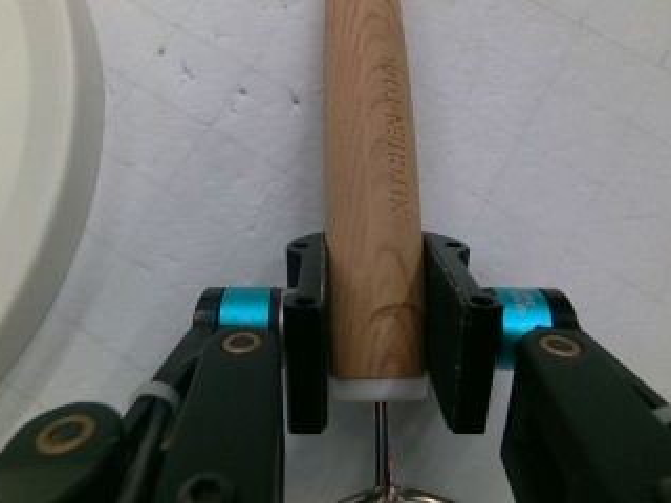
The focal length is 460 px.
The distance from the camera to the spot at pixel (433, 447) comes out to 4 inches.
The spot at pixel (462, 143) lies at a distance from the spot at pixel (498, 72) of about 1 inch.
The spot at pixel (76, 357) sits 4 inches from the camera.
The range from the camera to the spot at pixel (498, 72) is 5 inches.
